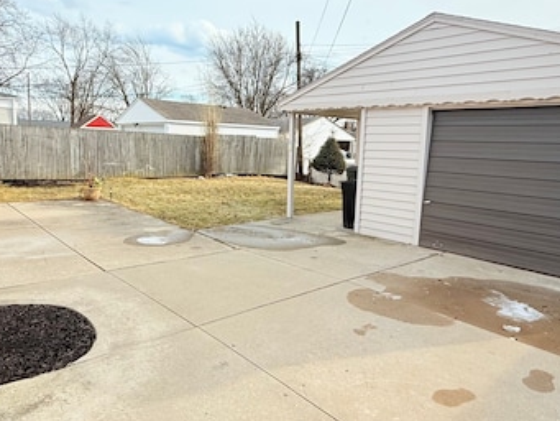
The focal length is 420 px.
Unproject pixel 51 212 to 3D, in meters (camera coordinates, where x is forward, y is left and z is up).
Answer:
(8.68, 4.68, -0.04)

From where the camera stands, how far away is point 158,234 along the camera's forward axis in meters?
7.06

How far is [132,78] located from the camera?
3278 cm

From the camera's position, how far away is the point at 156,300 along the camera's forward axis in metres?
4.10

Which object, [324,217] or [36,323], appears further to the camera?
[324,217]

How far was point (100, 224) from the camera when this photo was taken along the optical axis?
25.3 ft

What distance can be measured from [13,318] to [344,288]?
314 cm

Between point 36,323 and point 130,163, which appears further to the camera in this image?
point 130,163

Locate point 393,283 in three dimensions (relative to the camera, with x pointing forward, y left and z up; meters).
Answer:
(4.89, -1.32, -0.84)

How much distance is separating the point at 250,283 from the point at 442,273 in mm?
2473

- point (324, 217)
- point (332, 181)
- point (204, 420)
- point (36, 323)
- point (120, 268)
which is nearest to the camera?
point (204, 420)

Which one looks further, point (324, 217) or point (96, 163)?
point (96, 163)

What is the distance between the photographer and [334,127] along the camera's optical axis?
2837cm

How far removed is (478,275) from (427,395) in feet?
10.2

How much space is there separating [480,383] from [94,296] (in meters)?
3.42

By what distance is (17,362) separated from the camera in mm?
2894

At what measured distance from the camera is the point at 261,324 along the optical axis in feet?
11.9

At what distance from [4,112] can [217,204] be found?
1365 cm

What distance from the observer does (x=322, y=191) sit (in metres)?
14.8

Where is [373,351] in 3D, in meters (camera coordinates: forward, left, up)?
(3.26, -0.72, -1.07)

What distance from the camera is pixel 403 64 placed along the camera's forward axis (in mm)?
6459

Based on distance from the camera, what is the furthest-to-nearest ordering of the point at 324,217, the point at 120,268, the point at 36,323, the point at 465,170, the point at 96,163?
1. the point at 96,163
2. the point at 324,217
3. the point at 465,170
4. the point at 120,268
5. the point at 36,323

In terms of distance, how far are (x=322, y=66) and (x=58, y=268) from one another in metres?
31.2
